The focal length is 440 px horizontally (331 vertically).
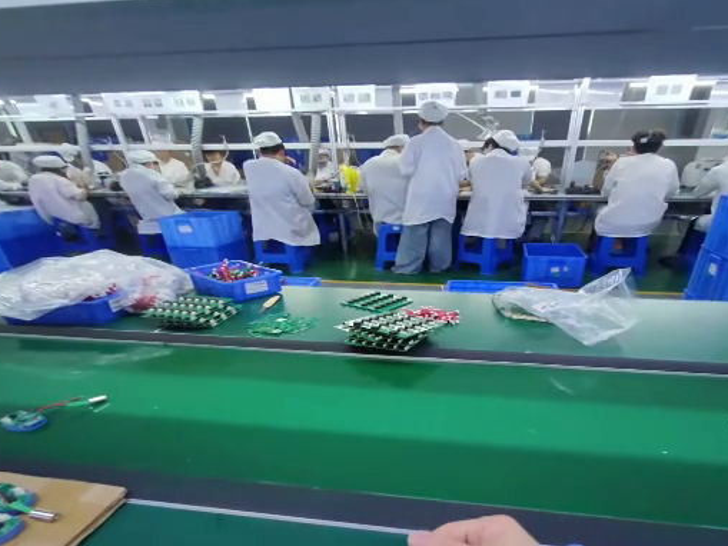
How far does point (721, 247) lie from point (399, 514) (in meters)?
2.12

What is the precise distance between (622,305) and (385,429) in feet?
1.63

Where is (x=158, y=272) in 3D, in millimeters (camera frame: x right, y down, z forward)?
(-428, 8, 1023)

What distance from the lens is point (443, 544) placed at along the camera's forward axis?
234 millimetres

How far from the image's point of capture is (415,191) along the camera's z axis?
325.5cm

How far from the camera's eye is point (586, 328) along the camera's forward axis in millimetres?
700

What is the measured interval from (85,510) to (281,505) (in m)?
0.16

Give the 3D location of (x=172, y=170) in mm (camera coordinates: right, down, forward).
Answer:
(-1977, -1358, 5364)

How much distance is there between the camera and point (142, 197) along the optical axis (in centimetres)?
430.7

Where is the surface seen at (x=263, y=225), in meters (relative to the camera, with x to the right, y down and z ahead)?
(-0.746, -0.443, 3.668)

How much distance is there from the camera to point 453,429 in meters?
0.46

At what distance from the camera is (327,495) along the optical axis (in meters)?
0.36

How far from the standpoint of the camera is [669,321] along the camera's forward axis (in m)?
0.75

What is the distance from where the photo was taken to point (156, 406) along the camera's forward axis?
1.908ft

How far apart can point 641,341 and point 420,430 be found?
481 mm

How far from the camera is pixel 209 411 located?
0.56 meters
